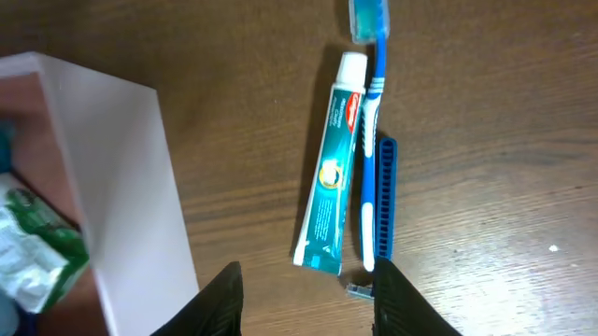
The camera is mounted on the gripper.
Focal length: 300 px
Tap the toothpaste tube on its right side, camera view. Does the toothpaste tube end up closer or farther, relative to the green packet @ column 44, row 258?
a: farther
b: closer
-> b
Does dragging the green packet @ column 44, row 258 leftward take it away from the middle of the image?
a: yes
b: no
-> a
